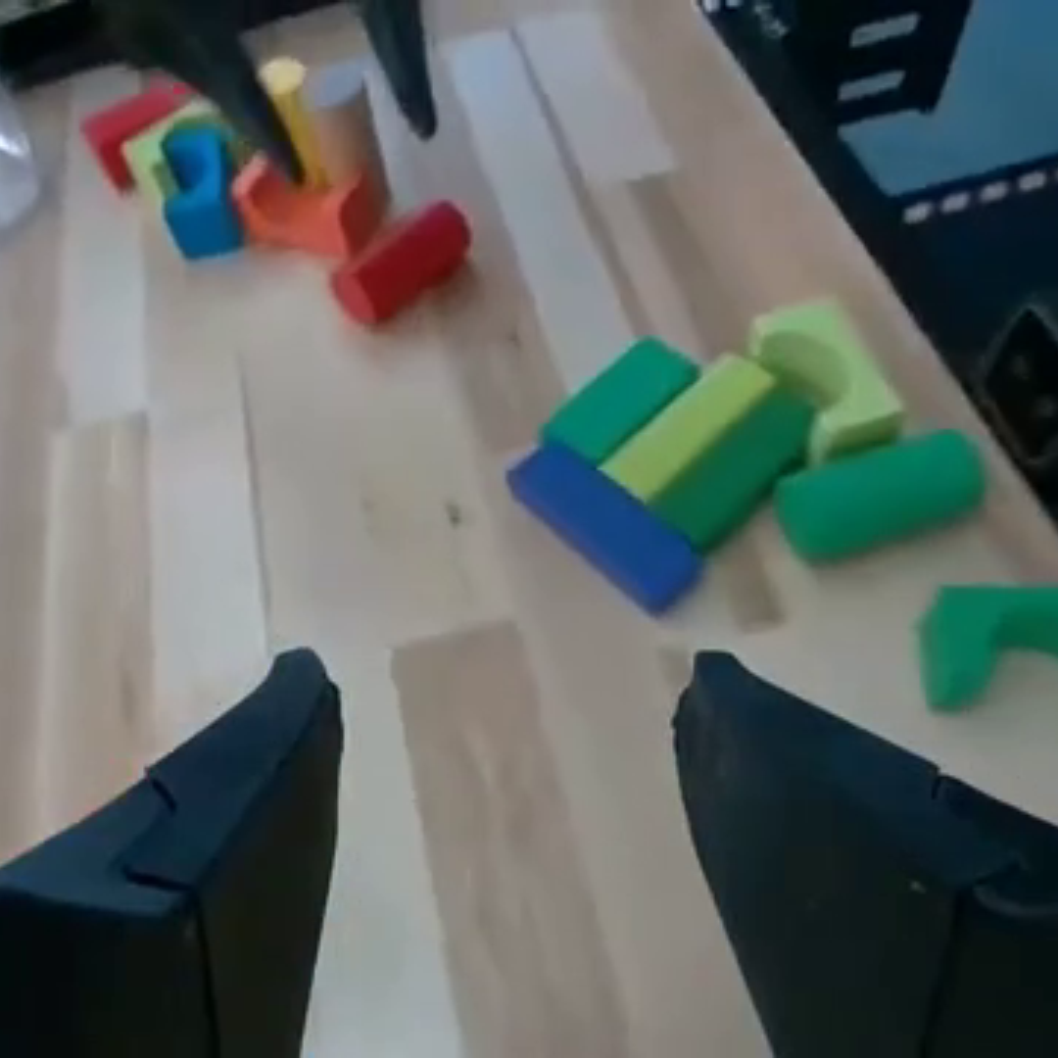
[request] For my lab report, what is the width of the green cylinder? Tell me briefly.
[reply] Something like 0.030 m.
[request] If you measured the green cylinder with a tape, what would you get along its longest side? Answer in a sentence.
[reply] My estimate is 0.066 m.
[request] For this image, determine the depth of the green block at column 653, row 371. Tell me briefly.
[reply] 0.368 m or so.
